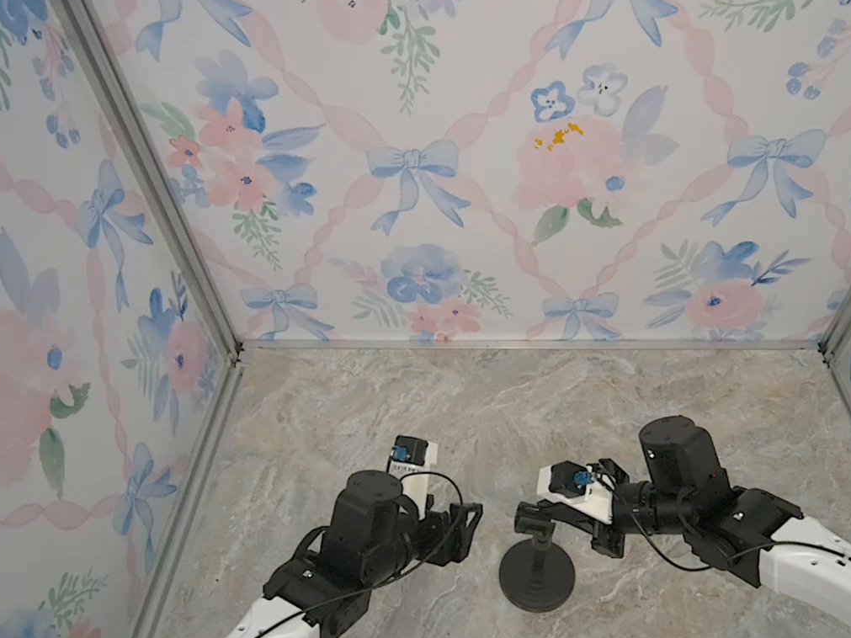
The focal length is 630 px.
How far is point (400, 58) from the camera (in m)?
0.86
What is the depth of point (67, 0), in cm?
76.9
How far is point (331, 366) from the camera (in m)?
1.20
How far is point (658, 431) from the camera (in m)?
0.64
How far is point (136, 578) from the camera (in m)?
0.96
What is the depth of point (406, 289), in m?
1.17
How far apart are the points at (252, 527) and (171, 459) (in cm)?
21.6
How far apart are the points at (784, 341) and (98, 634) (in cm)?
128.0
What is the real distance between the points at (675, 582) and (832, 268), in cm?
64.3
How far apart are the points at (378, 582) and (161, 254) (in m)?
0.71
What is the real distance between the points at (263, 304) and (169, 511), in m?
0.41
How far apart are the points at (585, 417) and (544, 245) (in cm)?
31.3
